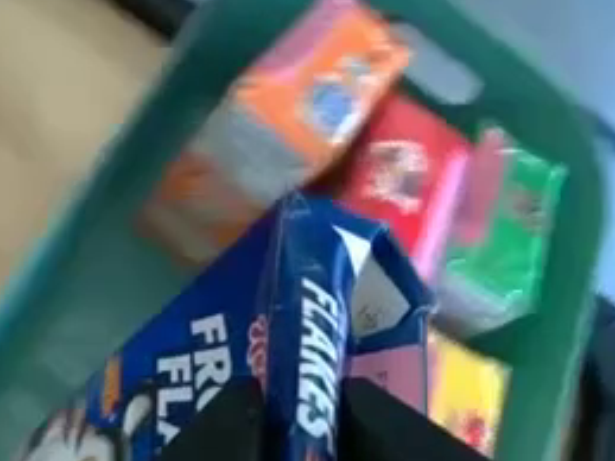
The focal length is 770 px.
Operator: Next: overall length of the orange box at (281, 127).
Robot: 5 inches
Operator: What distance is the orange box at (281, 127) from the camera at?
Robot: 10 inches
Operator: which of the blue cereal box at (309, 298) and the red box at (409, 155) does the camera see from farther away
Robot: the red box
